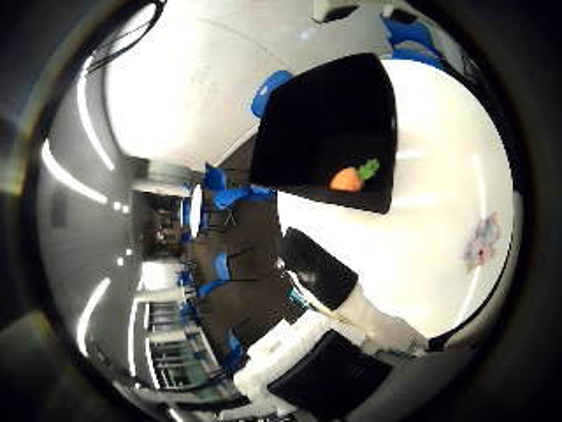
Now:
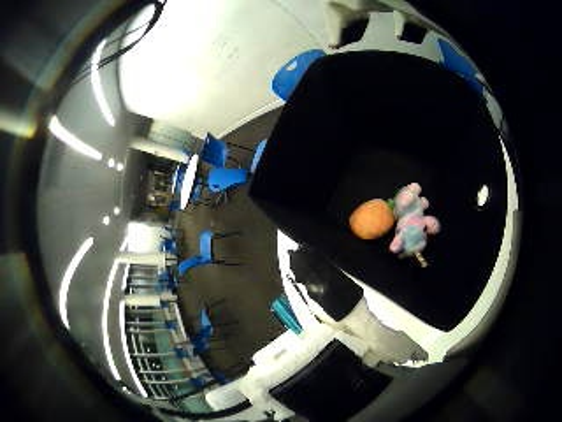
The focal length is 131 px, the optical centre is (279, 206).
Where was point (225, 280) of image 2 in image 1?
[247, 298]
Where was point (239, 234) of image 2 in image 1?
[252, 250]
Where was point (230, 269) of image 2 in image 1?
[250, 287]
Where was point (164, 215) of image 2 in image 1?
[175, 251]
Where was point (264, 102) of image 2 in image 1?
[247, 127]
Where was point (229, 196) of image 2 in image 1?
[236, 219]
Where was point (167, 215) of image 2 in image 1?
[179, 250]
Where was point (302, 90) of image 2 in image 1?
[267, 113]
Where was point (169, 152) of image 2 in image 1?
[170, 188]
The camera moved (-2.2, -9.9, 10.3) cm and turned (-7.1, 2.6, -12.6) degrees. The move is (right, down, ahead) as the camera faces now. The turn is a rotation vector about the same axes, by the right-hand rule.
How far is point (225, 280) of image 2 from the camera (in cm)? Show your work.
Match in image 1: (247, 298)
Lens distortion: too large to triangulate
Estimated depth ≈ 204.0 cm
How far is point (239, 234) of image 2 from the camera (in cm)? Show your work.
Match in image 1: (252, 250)
Lens distortion: small
With the camera's turn undone = (252, 250) rotated by (7.1, -2.6, 12.6) degrees = (240, 226)
Parallax in y = 226 − 234 = -8 px, too small to triangulate
Estimated depth ≈ 199.4 cm
